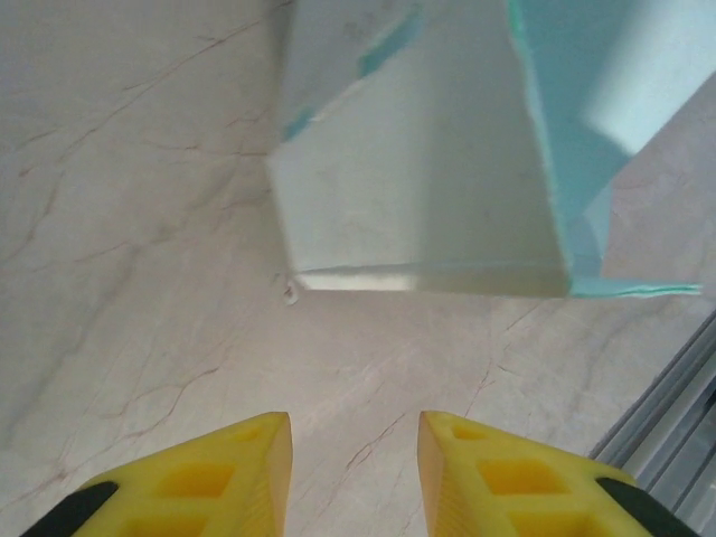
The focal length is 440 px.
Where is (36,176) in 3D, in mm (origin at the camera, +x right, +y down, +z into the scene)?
(-92, -27, 127)

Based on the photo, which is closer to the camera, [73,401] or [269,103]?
[73,401]

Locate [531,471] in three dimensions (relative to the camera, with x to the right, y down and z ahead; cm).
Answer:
(2.9, 3.2, 7.0)

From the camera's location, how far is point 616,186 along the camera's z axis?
26.1cm

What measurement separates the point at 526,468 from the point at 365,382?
10.9 centimetres

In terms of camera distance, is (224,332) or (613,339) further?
(613,339)

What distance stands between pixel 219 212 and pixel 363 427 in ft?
0.33

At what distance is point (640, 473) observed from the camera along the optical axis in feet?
0.85

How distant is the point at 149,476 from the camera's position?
0.07 m

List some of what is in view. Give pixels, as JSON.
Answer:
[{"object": "paper box", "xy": [425, 190]}]

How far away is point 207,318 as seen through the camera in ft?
0.49

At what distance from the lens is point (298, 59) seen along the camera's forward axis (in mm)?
161

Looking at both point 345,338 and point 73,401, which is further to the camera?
point 345,338

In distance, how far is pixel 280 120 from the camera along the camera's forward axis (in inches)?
6.42

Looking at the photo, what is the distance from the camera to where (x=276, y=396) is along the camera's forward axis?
0.522ft

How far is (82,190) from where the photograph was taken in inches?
5.23

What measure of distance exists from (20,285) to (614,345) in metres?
0.28

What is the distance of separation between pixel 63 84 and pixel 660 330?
1.095 ft
